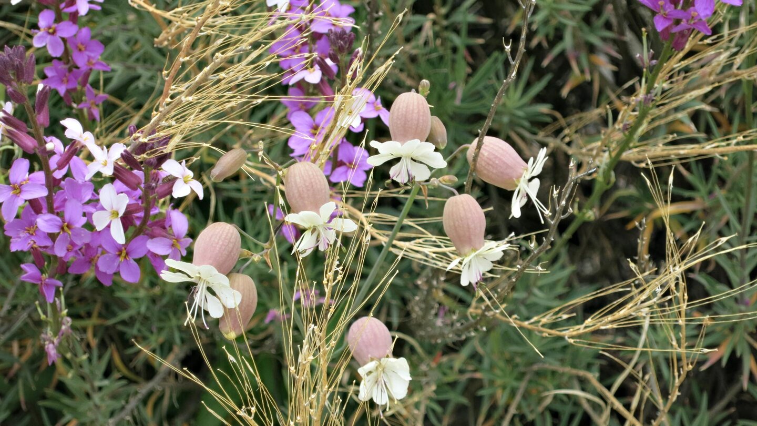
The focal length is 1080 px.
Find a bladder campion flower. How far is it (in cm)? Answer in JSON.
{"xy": [378, 362], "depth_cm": 28.0}
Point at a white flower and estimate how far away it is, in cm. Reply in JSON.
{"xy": [203, 285], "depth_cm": 27.6}
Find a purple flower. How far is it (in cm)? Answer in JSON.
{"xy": [66, 227], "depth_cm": 29.9}
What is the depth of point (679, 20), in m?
0.33
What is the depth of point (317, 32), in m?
0.34
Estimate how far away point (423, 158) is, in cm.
27.8
